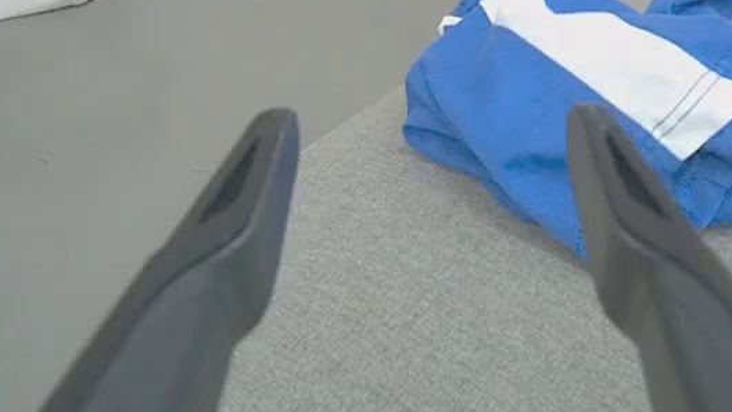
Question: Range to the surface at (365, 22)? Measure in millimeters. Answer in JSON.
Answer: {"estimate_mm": 1182}

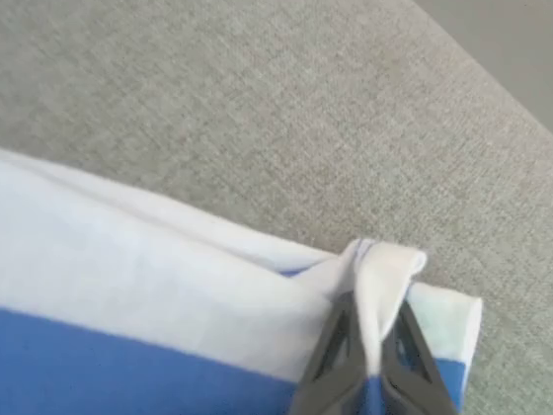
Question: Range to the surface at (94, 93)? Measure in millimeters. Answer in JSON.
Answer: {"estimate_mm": 115}

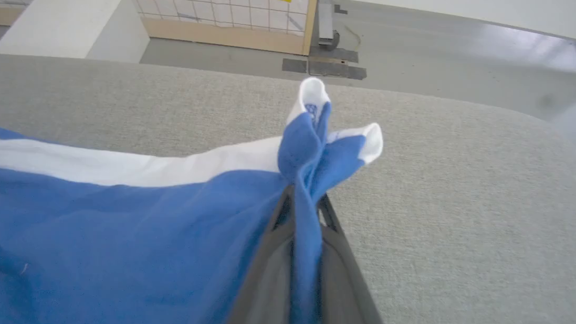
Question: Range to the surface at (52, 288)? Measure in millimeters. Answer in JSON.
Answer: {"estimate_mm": 152}

